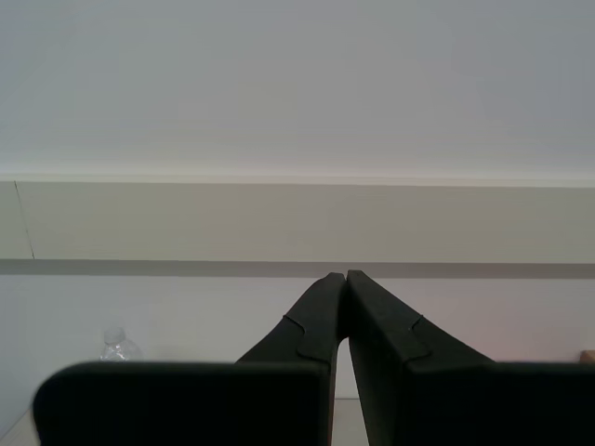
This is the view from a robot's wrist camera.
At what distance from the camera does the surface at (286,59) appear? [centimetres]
36.8
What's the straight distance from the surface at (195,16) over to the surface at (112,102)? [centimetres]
15.3
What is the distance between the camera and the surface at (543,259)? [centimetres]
43.2
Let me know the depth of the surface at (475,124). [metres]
0.390
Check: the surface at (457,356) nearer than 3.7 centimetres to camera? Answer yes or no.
No.
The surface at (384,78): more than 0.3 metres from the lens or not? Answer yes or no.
Yes.
